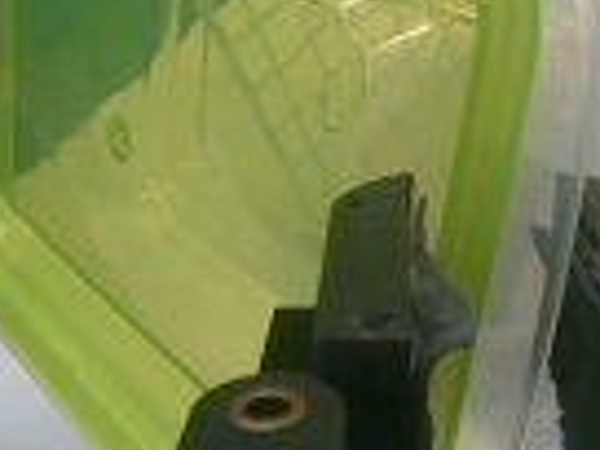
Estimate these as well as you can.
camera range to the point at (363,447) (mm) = 76
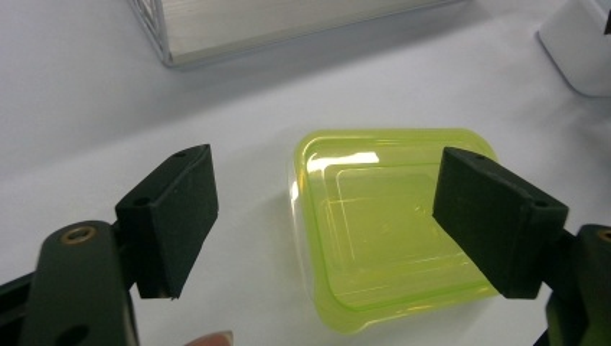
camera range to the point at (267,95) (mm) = 253
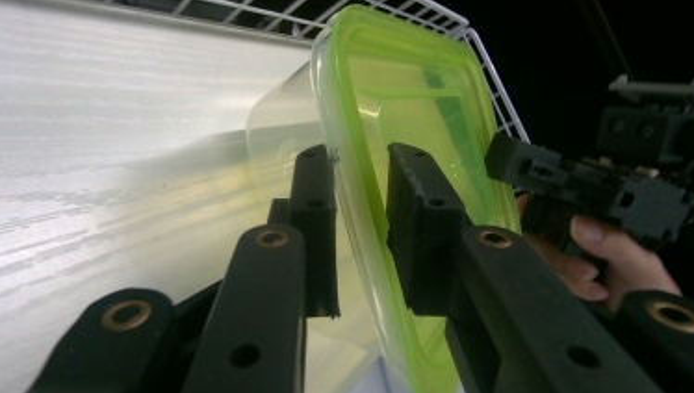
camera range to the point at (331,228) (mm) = 86
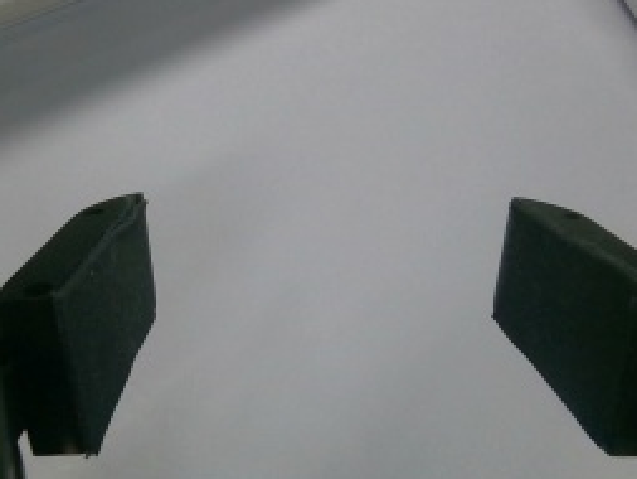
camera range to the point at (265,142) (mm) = 230
